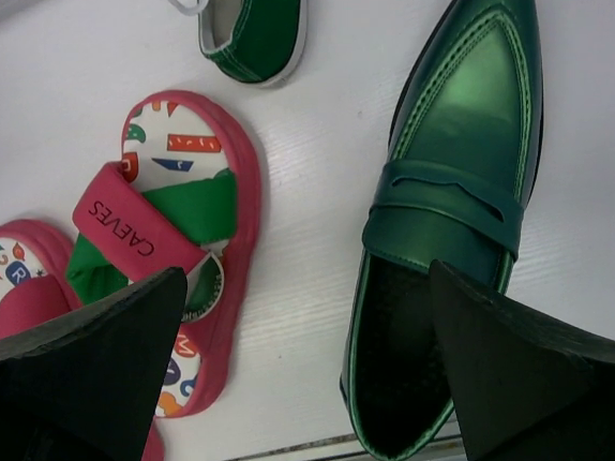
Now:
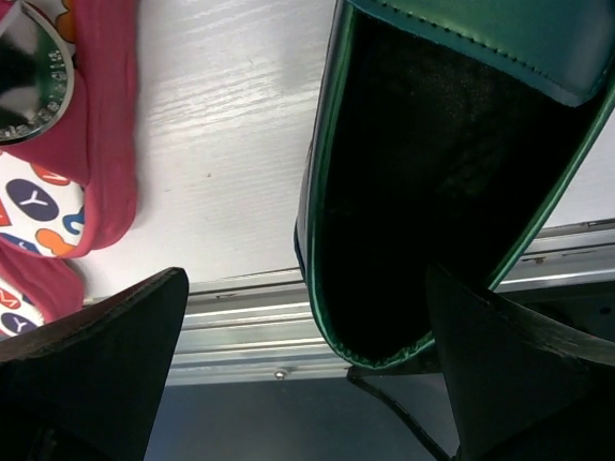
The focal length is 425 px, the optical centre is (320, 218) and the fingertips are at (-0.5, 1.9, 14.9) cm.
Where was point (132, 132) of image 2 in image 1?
[234, 325]
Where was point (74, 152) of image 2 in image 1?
[207, 333]
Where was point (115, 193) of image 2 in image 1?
[217, 366]
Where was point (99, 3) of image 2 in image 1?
[238, 252]
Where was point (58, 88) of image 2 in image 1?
[215, 293]
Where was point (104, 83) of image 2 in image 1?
[231, 293]
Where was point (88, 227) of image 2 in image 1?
[196, 390]
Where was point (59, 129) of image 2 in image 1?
[207, 317]
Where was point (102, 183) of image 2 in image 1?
[213, 357]
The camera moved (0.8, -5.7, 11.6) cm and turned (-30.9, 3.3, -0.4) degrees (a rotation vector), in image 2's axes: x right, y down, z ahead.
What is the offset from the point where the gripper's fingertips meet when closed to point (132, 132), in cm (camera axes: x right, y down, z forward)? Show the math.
Match in image 1: (234, 325)
Lens distortion: small
With the camera's turn undone = (234, 325) rotated by (30.9, -3.3, 0.4) degrees = (206, 89)
Disparity in x = 206 - 132 = 74 px
Pixels from centre = 206 - 320 = -114 px
Depth = (focal length * move right - pixels from centre * move ahead) / disparity = (425 * 0.8 - (-114) * 11.6) / 74 = (340 - (-1322.4)) / 74 = 1662.4 / 74 = 22.5 cm
Right of the camera = (x - centre x) * depth / focal length = (132 - 320) * 22.5 / 425 = -10.0 cm
Down from the camera = (y - centre y) * depth / focal length = (132 - 218) * 22.5 / 425 = -4.6 cm
From the fingertips = (right, down, depth) - fingertips = (-10.0, -4.6, 22.5) - (-0.5, 1.9, 14.9) = (-9.5, -6.5, 7.6) cm
Would closing now pinch that exact spot? no
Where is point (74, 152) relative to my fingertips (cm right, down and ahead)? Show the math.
Match in image 1: (207, 333)
Lens distortion: small
With the camera's turn undone = (207, 333) rotated by (30.9, -3.3, 0.4) degrees = (179, 97)
Disparity in x = 179 - 74 = 105 px
Pixels from centre = 179 - 320 = -141 px
Depth = (focal length * move right - pixels from centre * move ahead) / disparity = (425 * 0.8 - (-141) * 11.6) / 105 = (340 - (-1635.6)) / 105 = 1975.6 / 105 = 18.8 cm
Right of the camera ≈ -11.0 cm
Down from the camera ≈ -3.0 cm
From the fingertips = (right, down, depth) - fingertips = (-11.0, -3.0, 18.8) - (-0.5, 1.9, 14.9) = (-10.5, -4.9, 3.9) cm
Would closing now pinch that exact spot? no
